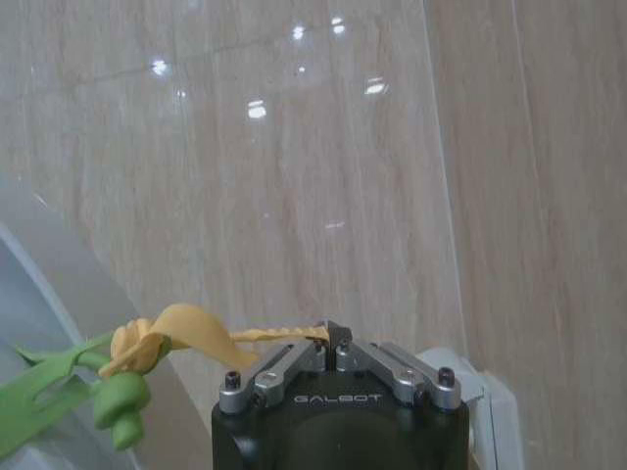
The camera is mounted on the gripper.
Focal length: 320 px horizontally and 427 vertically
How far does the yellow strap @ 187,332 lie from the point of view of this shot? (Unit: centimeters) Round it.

about 15 cm

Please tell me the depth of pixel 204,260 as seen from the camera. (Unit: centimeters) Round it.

about 62 cm

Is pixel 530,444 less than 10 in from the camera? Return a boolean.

false

